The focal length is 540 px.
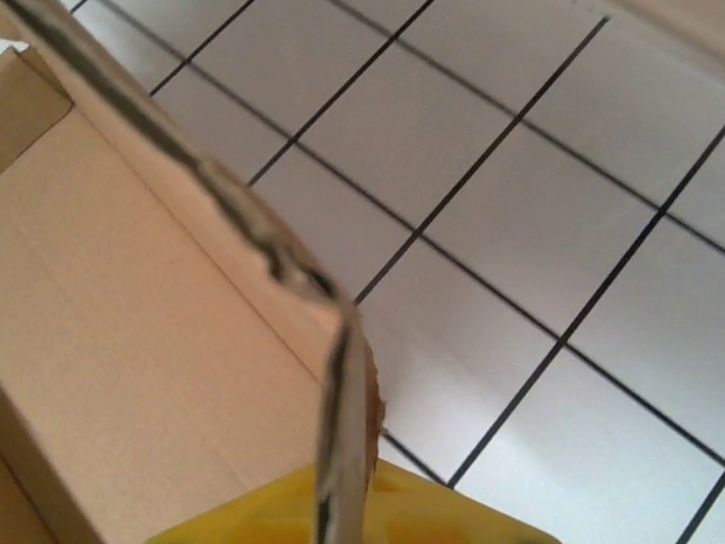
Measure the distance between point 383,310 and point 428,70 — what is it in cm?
16.4

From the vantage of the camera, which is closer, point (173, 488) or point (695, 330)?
point (173, 488)

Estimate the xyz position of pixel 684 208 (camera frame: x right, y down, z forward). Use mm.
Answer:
(186, -37, 321)

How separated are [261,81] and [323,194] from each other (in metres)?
0.095

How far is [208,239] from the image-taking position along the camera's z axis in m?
0.299

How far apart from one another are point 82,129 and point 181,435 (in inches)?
7.97

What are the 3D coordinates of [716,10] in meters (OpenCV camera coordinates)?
(0.217, -0.161, 0.347)

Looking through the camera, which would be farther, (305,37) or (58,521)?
(305,37)

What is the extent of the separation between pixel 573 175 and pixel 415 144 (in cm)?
9.6

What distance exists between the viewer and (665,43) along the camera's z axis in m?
0.358

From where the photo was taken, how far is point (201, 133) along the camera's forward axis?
0.347 m

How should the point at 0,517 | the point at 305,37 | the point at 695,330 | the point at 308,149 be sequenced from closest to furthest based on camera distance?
the point at 0,517, the point at 695,330, the point at 308,149, the point at 305,37

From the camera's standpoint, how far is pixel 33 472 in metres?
0.276

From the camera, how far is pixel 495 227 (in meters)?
0.320

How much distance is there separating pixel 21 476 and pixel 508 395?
0.869ft

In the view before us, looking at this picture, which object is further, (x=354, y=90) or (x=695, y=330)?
(x=354, y=90)

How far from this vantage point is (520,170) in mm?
332

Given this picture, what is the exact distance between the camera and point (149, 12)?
14.97 inches

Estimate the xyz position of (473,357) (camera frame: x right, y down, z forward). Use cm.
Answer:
(6.0, 4.7, 29.6)

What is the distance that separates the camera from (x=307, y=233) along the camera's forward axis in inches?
12.68

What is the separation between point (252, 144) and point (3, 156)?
0.153 metres

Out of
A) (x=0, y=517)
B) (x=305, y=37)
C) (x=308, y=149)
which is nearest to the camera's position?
(x=0, y=517)

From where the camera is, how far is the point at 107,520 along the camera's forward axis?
0.268 metres
